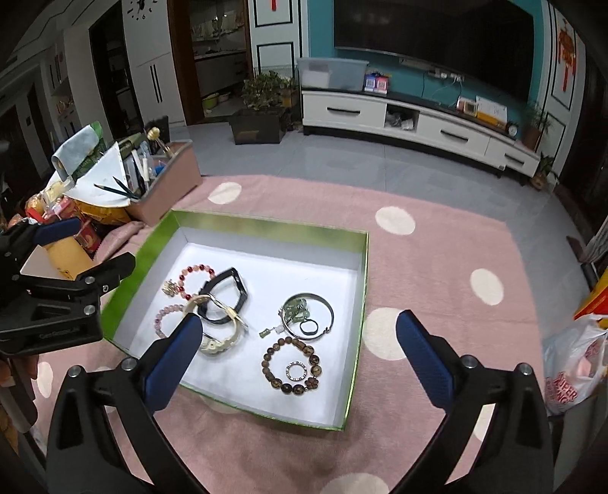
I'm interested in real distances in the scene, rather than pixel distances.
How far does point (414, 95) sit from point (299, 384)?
2021 mm

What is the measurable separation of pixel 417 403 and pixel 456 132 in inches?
68.88

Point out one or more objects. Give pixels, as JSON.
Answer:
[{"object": "green box", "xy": [363, 266]}]

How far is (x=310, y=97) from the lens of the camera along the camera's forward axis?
1408 mm

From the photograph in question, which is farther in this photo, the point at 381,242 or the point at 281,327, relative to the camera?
the point at 381,242

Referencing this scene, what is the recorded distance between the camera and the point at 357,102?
53.14 inches

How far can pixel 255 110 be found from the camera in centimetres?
156.5

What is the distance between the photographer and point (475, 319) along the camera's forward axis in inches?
9.63

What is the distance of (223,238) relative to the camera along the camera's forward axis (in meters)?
0.32

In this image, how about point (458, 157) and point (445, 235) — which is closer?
point (445, 235)

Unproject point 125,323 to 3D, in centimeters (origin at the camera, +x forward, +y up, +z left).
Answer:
(22.5, -9.9, 22.4)

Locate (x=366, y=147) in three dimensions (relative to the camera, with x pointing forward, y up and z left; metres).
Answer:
(1.536, 0.714, -0.477)

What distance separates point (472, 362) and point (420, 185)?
1.40 m

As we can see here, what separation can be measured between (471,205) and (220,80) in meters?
3.30

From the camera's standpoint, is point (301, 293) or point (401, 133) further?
point (401, 133)

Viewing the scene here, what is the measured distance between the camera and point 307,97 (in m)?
1.42

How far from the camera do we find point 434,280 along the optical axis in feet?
0.96

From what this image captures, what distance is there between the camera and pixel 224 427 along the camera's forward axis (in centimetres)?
18.0
